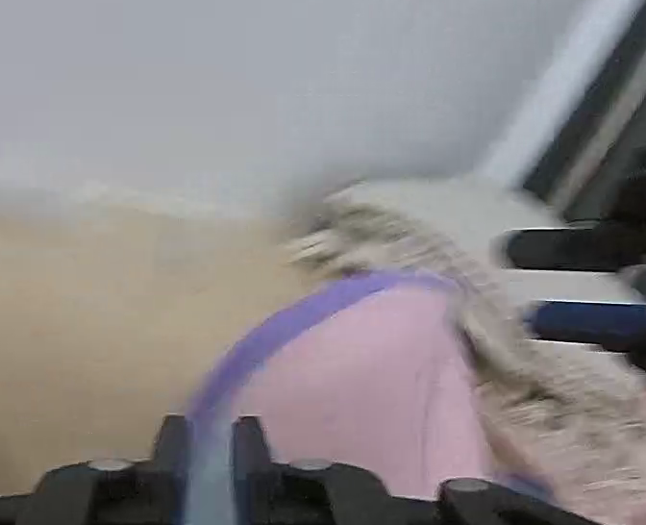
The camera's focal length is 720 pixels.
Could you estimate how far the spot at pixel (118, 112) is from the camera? 0.341 m.
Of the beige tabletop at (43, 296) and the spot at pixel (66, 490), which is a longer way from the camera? The beige tabletop at (43, 296).
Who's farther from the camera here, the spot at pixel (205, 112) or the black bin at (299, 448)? No black bin in view, so I can't say.
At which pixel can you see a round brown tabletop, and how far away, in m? I don't see any round brown tabletop in this image.
